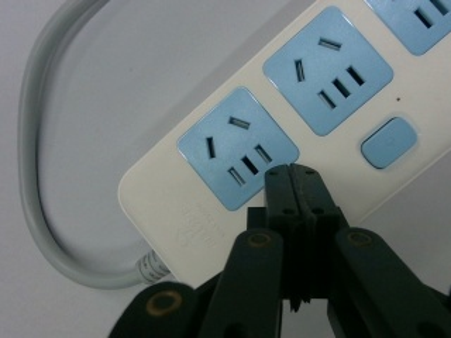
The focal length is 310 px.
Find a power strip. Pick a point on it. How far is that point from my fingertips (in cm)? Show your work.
Where the fingertips would meet: pixel (291, 189), depth ~ 11.4 cm
Power strip: pixel (379, 79), depth ~ 10.5 cm
Forward = object depth - fingertip depth = 10.5 - 11.4 = -0.9 cm
Right of the fingertips ~ 3.0 cm
Down from the fingertips ~ -3.8 cm
Straight-line distance = sqrt(forward**2 + right**2 + down**2) = sqrt((-0.9)**2 + 3.0**2 + (-3.8)**2) = 4.9 cm
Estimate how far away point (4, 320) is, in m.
0.157
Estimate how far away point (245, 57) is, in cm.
14.1
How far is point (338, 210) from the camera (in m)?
0.082
